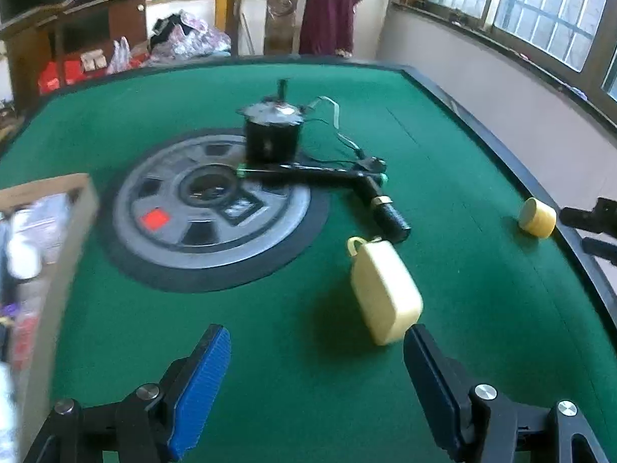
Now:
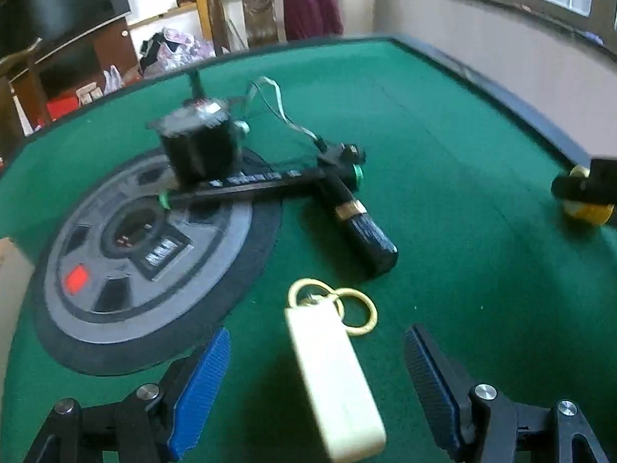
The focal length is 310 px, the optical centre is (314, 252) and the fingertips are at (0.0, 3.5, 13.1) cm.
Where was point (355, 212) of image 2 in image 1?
[385, 201]
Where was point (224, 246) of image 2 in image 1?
[291, 211]
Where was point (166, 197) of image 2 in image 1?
[244, 168]
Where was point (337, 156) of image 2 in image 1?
[369, 164]
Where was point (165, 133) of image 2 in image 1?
[254, 121]
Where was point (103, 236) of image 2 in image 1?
[178, 189]
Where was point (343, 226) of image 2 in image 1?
[375, 210]
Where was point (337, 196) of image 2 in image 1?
[373, 191]
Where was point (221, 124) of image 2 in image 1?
[298, 124]
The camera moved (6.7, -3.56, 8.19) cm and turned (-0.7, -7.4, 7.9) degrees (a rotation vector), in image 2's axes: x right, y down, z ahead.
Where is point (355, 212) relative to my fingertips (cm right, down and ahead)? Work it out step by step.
Same point in image 1: (385, 201)
Lens distortion: small
Without the rotation = (385, 201) rotated by (0.7, 7.4, -7.9) degrees = (420, 183)
Shift in x = 420 - 355 = 65 px
Pixels from centre = 420 - 314 = 106 px
Depth = (focal length * move right - pixels from centre * move ahead) / shift = (310 * 6.7 - 106 * 8.19) / 65 = (2077 - 868.14) / 65 = 1208.86 / 65 = 18.6 cm
Right of the camera = (x - centre x) * depth / focal length = (355 - 314) * 18.6 / 310 = 2.5 cm
Down from the camera = (y - centre y) * depth / focal length = (212 - 252) * 18.6 / 310 = -2.4 cm
From the fingertips = (right, down, depth) - fingertips = (2.5, -2.4, 18.6) - (0.0, 3.5, 13.1) = (2.5, -5.9, 5.5) cm
If I closed now, would that point be between the fingertips? no
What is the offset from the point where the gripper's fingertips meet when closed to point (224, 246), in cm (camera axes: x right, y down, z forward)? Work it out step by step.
Same point in image 1: (291, 211)
Lens distortion: small
Without the rotation = (291, 211) rotated by (0.7, 7.4, -7.9) degrees = (325, 208)
Shift in x = 325 - 224 = 101 px
Pixels from centre = 325 - 314 = 11 px
Depth = (focal length * move right - pixels from centre * move ahead) / shift = (310 * 6.7 - 11 * 8.19) / 101 = (2077 - 90.09) / 101 = 1986.91 / 101 = 19.7 cm
Right of the camera = (x - centre x) * depth / focal length = (224 - 314) * 19.7 / 310 = -5.7 cm
Down from the camera = (y - centre y) * depth / focal length = (246 - 252) * 19.7 / 310 = -0.4 cm
From the fingertips = (right, down, depth) - fingertips = (-5.7, -0.4, 19.7) - (0.0, 3.5, 13.1) = (-5.7, -3.9, 6.6) cm
If I closed now, would that point be between the fingertips? no
